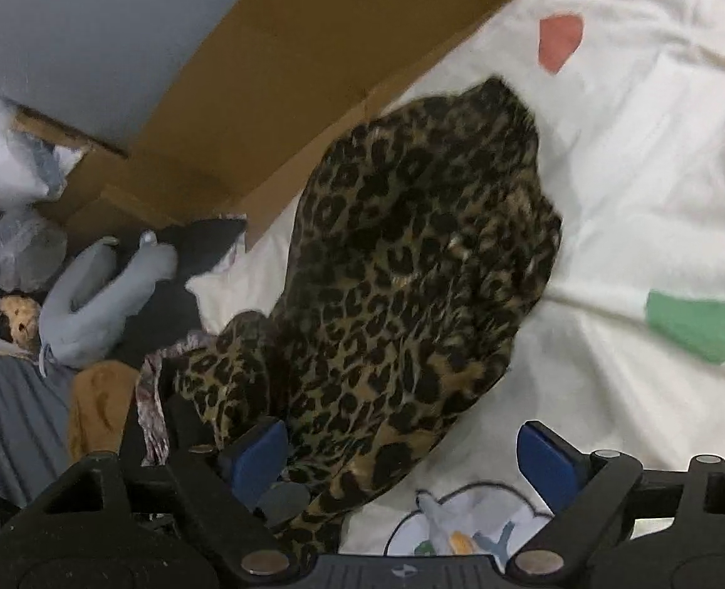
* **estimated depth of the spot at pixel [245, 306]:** 58.0 cm
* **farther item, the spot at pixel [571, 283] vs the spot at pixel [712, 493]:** The spot at pixel [571, 283]
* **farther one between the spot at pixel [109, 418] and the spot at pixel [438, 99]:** The spot at pixel [109, 418]
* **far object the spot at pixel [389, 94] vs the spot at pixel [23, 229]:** The spot at pixel [23, 229]
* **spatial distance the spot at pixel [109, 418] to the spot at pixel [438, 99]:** 57.8 cm
